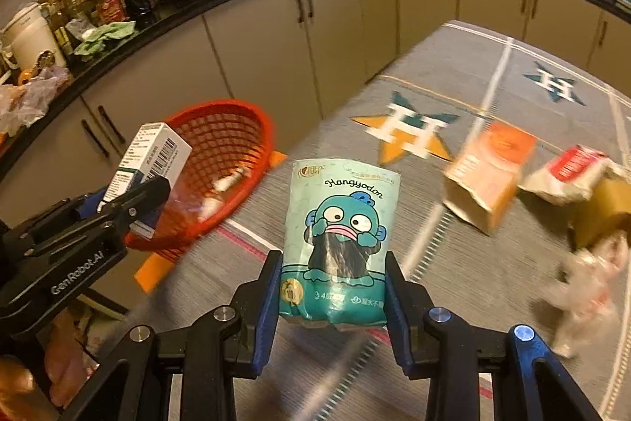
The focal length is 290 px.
Is the teal tissue pack slimmer than 3 cm? (Y/N) Answer: N
Which side is the teal tissue pack on compared to the white-and-red pouch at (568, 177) in the image, right or left? Answer: left
The white-and-red pouch stays put; to reach it, must the teal tissue pack move farther from the camera or closer to it? Answer: farther
